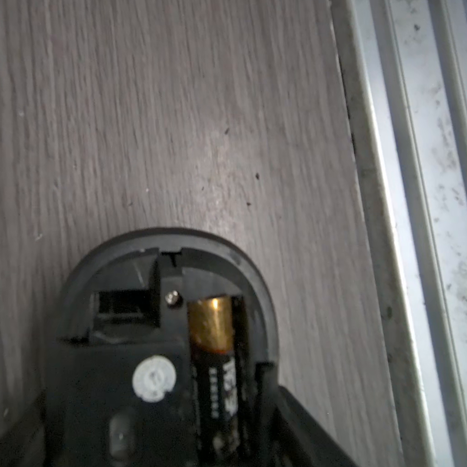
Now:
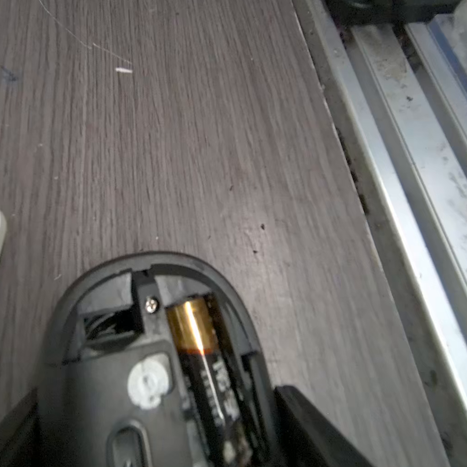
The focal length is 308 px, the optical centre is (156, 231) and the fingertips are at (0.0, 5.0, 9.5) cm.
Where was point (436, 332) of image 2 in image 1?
[399, 276]
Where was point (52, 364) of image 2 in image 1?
[57, 340]
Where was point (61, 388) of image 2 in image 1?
[65, 369]
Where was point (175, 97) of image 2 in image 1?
[163, 5]
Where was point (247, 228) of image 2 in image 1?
[242, 178]
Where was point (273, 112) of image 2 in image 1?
[276, 35]
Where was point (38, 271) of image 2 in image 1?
[15, 231]
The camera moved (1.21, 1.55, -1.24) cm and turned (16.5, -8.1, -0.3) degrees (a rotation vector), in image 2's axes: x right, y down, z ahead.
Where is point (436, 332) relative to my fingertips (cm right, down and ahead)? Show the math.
Same point in image 1: (399, 276)
Lens distortion: small
Corrected for the turn = (399, 276) rotated by (-16.5, 8.1, 0.3) degrees = (510, 390)
Shift in x = 510 − 436 = 74 px
Pixels from centre = 510 − 156 = 354 px
Depth = (focal length × move right − pixels from centre × move ahead) ÷ shift = (308 × 1.21 − 354 × (-1.24)) ÷ 74 = (372.68 − (-438.96)) ÷ 74 = 811.64 ÷ 74 = 11.0 cm
Right of the camera ≈ 10.0 cm
Down from the camera ≈ 3.4 cm
Offset = (right, down, depth) − fingertips = (10.0, 3.4, 11.0) − (0.0, 5.0, 9.5) = (10.0, -1.6, 1.5) cm
Between the fingers? no
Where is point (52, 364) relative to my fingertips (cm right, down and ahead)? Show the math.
Same point in image 1: (57, 340)
Lens distortion: small
Corrected for the turn = (57, 340) rotated by (-16.5, 8.1, 0.3) degrees = (91, 447)
Shift in y = 447 − 364 = 83 px
Pixels from centre = 447 − 231 = 216 px
Depth = (focal length × move down − pixels from centre × move ahead) ÷ shift = (308 × 1.55 − 216 × (-1.24)) ÷ 83 = (477.4 − (-267.84)) ÷ 83 = 745.24 ÷ 83 = 9.0 cm
Right of the camera ≈ -3.1 cm
Down from the camera ≈ 3.7 cm
Offset = (right, down, depth) − fingertips = (-3.1, 3.7, 9.0) − (0.0, 5.0, 9.5) = (-3.1, -1.3, -0.5) cm
Between the fingers? maybe
